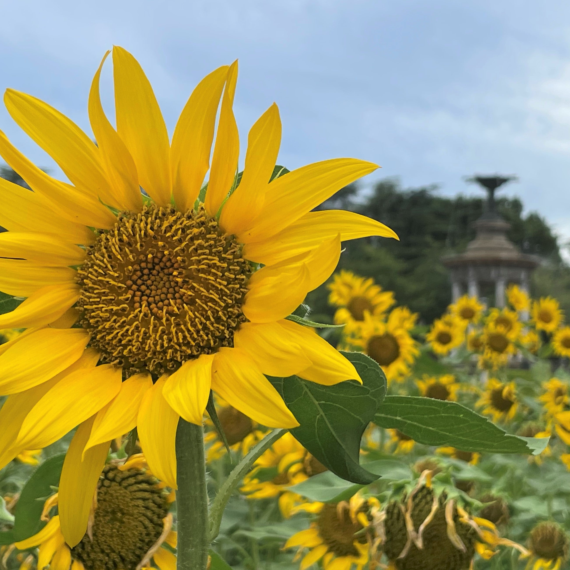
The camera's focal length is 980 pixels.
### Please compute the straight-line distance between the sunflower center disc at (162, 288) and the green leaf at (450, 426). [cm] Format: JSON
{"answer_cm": 15.5}

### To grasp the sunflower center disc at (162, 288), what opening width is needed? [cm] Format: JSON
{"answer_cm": 8.0}

